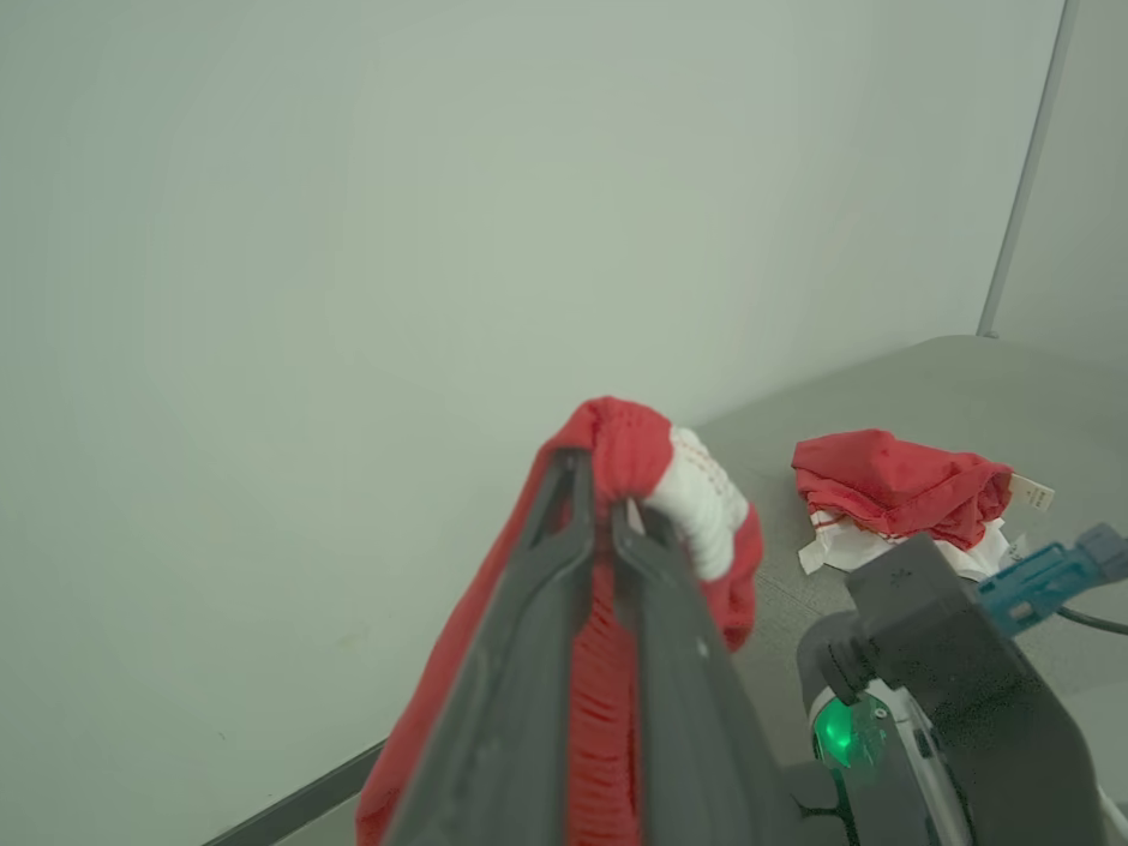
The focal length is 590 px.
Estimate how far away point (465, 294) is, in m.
0.53
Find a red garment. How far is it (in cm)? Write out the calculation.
Pixel: (909, 487)
Edge pixels: (887, 535), (910, 443)
Span in the image = √((910 - 887)² + (535 - 443)²) = 95 px
True span ≈ 7.6 cm
Depth = focal length × true span / span in the image = 590 × 7.6 / 95 = 47.2 cm
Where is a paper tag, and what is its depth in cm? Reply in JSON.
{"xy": [1026, 484], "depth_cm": 44.0}
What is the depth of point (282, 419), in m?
0.46
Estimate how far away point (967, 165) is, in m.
1.14
